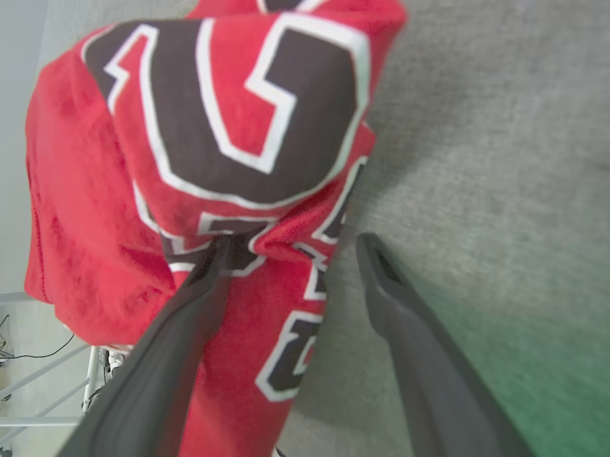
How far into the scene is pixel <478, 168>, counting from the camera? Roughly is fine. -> roughly 8 centimeters
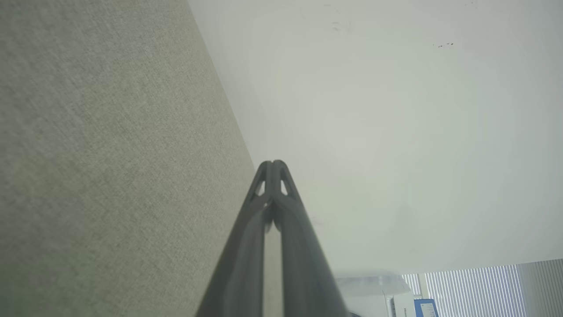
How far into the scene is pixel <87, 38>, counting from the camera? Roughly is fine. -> roughly 15 centimeters
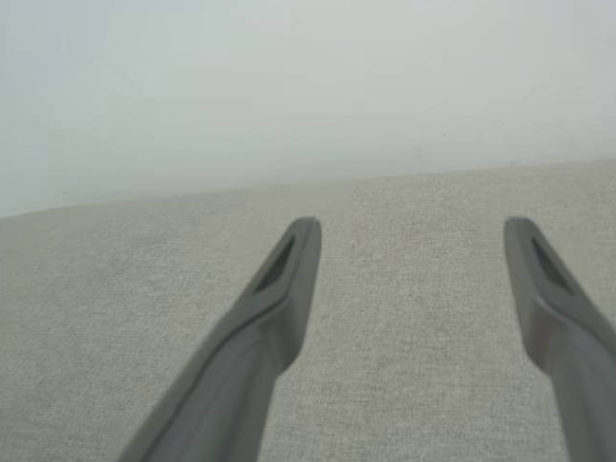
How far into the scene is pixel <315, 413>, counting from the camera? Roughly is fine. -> roughly 28 centimeters
